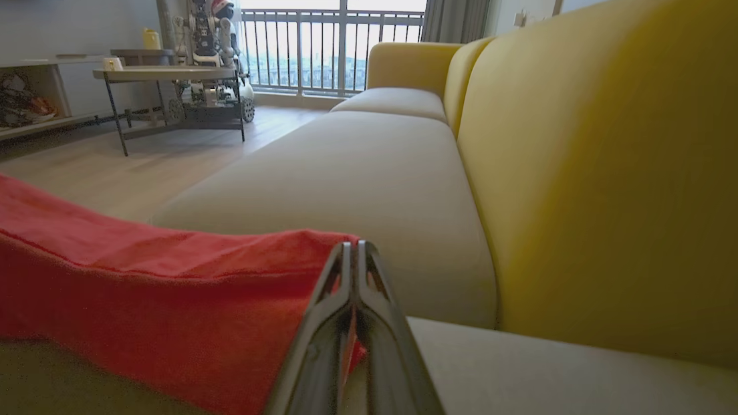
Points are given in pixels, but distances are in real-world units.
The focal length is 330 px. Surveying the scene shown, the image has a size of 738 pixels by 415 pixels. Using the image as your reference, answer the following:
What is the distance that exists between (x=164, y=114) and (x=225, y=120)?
0.440 metres

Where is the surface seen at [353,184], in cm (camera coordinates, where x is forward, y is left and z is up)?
(60.3, 2.8, 4.2)

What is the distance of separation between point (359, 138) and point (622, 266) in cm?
68.0

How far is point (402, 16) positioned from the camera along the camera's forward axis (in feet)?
11.182

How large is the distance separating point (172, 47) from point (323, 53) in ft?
4.938

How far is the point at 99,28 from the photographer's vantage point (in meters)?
2.436

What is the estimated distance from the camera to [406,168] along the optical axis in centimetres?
71.3

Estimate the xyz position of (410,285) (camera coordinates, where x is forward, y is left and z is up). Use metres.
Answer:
(0.440, -0.055, -0.105)

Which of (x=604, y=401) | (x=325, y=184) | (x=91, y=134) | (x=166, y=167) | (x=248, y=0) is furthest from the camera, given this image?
(x=248, y=0)

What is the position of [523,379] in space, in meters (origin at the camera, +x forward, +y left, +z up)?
(0.232, -0.109, -0.122)

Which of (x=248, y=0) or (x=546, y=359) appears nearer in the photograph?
(x=546, y=359)

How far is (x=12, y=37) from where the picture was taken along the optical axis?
1.864 metres

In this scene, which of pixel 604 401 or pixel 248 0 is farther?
pixel 248 0

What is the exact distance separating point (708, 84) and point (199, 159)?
80.40 inches

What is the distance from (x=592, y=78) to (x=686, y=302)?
0.263m

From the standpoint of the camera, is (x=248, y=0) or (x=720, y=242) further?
(x=248, y=0)

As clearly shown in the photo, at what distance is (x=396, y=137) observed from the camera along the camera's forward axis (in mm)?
963

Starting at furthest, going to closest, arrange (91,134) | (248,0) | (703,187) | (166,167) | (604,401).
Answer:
(248,0)
(91,134)
(166,167)
(703,187)
(604,401)

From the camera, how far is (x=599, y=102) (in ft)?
1.171

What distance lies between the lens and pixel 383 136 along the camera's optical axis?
0.968m

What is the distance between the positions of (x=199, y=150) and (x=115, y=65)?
61.0 cm

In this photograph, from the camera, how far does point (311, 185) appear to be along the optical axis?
58.1cm

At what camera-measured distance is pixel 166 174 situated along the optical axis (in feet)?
5.336
